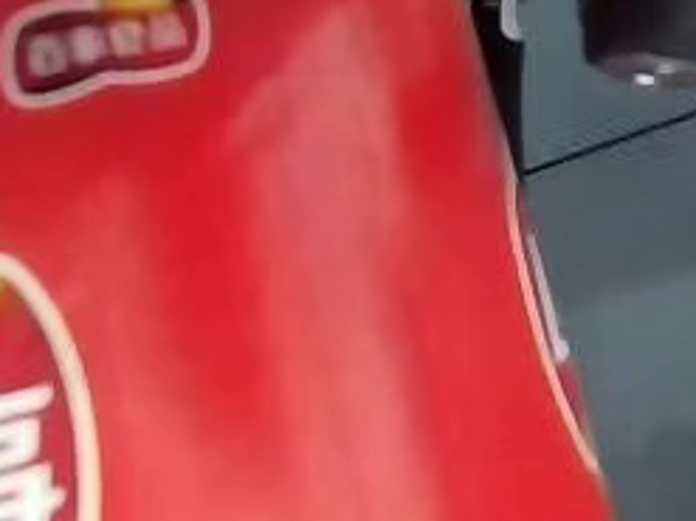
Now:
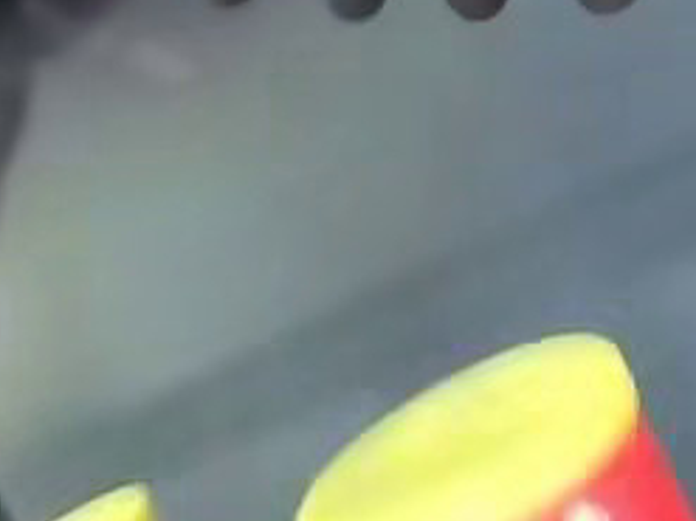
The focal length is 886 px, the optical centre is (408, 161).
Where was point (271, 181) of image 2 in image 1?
hidden
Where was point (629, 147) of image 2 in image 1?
[563, 136]
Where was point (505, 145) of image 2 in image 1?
hidden
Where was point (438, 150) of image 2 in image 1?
hidden
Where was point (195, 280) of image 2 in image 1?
out of view
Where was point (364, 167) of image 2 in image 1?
hidden
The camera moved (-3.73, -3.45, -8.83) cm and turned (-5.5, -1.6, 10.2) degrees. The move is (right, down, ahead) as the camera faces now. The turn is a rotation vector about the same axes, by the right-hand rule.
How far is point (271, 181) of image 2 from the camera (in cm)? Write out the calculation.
In image 1: hidden, so can't triangulate
Depth by eye ≈ 39.3 cm
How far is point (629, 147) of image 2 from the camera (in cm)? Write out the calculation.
In image 1: (563, 136)
Lens distortion: small
Corrected for the turn = (563, 136) rotated by (5.5, 1.6, -10.2) degrees = (575, 21)
Parallax in y = 21 - 147 = -126 px
Pixels from centre = 21 - 161 = -140 px
Depth = (focal length · move down - pixels from centre · move ahead) / parallax = (886 · (-3.45) - (-140) · (-8.83)) / (-126) = (-3056.7 - 1236.2) / (-126) = -4292.9 / (-126) = 34.1 cm
